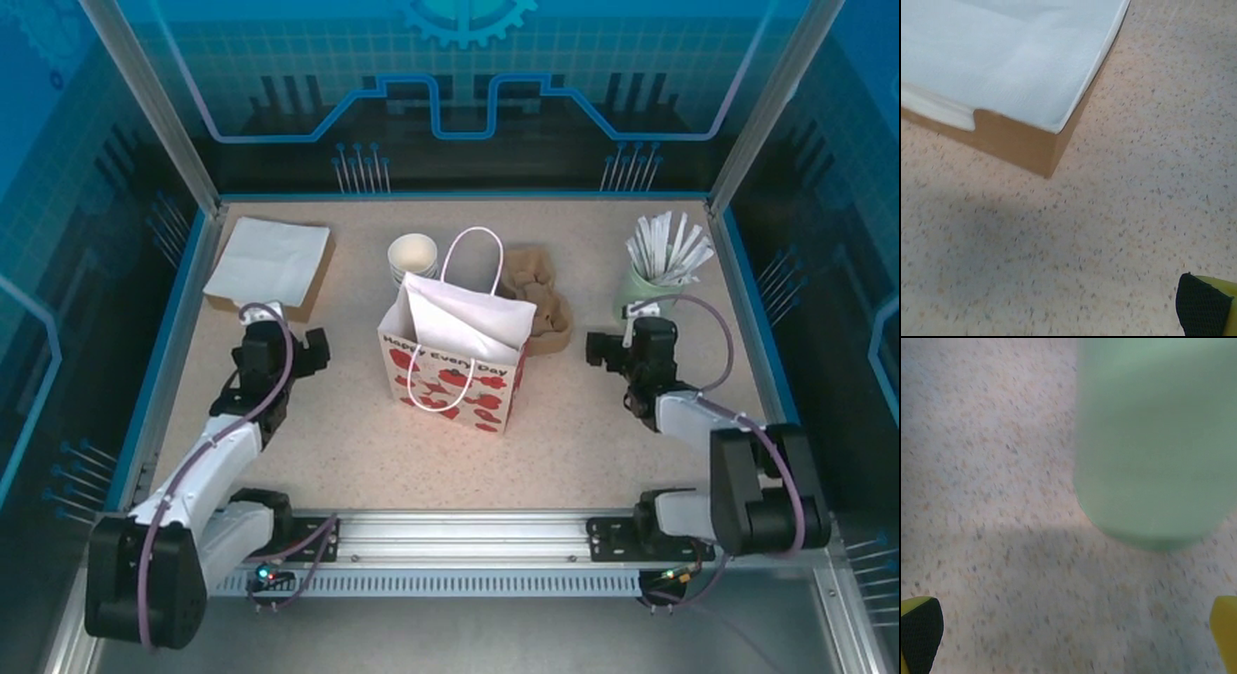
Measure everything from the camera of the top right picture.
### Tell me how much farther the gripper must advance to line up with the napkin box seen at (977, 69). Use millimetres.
160 mm

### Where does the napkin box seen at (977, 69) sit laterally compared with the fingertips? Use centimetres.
left 4.3 cm

